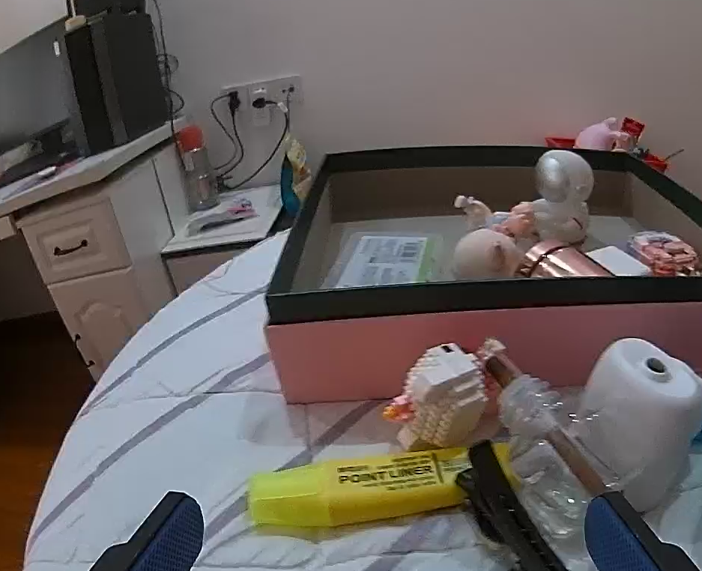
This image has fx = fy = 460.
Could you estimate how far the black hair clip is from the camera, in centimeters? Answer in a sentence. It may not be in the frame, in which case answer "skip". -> In camera coordinates, the black hair clip has a depth of 11.4 cm.
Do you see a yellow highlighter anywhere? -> yes
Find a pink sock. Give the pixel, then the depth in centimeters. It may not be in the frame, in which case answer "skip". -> skip
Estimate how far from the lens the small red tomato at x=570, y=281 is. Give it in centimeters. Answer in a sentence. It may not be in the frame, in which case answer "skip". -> skip
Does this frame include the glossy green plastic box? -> no
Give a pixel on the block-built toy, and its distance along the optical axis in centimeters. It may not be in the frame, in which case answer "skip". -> x=446, y=405, 16.1 cm
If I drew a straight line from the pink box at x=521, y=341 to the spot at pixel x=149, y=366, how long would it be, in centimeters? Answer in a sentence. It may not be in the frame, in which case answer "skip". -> Measured point to point, the pink box at x=521, y=341 and the spot at pixel x=149, y=366 are 20.0 cm apart.
